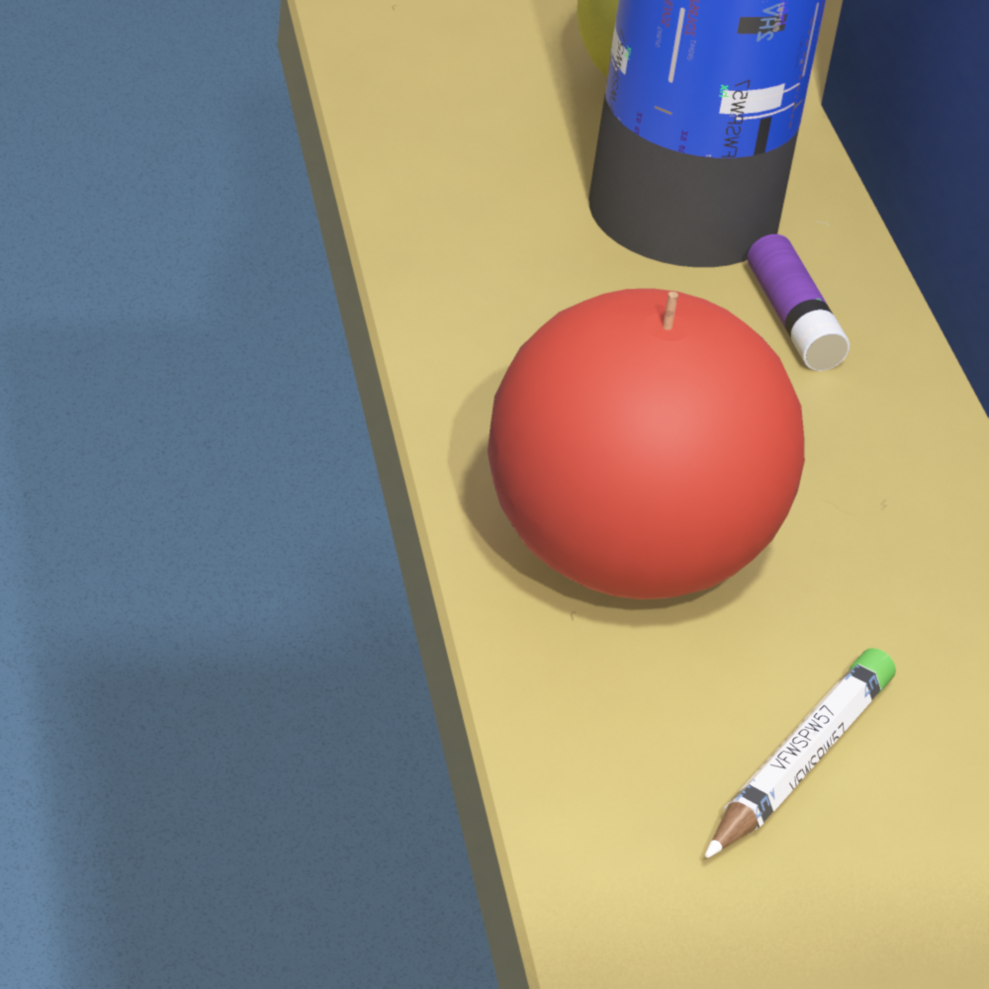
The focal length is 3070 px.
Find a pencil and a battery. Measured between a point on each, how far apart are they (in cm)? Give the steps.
Pencil: at (803, 748), depth ≈ 76.1 cm
Battery: at (798, 303), depth ≈ 90.2 cm
Offset across the image ≈ 12.0 cm
Depth offset = 90.2 - 76.1 = 14.1 cm
Distance = √(offset across the image² + depth offset²) = √(12.0² + 14.1²) = 18.5 cm
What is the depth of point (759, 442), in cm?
77.1
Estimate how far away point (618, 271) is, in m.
0.93
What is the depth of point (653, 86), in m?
0.90
